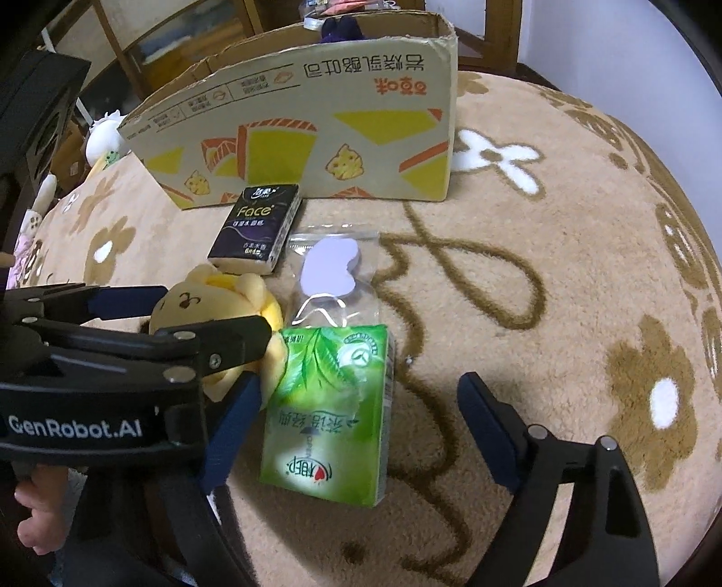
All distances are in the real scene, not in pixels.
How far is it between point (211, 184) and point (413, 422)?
0.708ft

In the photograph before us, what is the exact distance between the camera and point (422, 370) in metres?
0.129

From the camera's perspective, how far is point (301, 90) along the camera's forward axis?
110 millimetres

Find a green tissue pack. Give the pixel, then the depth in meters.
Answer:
(329, 411), 0.100 meters

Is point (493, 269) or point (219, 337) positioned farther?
point (493, 269)

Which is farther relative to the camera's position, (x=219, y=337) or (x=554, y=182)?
(x=554, y=182)

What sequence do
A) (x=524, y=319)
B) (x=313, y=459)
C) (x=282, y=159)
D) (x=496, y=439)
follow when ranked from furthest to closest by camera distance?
(x=282, y=159) > (x=524, y=319) > (x=313, y=459) > (x=496, y=439)

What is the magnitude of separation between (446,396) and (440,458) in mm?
30

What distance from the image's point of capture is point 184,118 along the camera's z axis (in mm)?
123

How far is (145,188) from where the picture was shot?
26.9 centimetres

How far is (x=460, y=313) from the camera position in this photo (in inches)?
5.37

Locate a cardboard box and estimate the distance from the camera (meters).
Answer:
(315, 135), 0.137 meters

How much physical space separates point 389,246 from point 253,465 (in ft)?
0.475

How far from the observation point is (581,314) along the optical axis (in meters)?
0.122

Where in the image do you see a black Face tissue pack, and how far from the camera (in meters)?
[259, 232], 0.157 meters

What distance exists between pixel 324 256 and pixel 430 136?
88mm

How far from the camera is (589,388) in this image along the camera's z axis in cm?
10.5

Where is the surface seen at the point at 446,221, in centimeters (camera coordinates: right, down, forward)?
(5.4, -4.9, 16.3)

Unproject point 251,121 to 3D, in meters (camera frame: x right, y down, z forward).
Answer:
(-0.063, -0.104, 0.129)

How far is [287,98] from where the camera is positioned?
114 mm
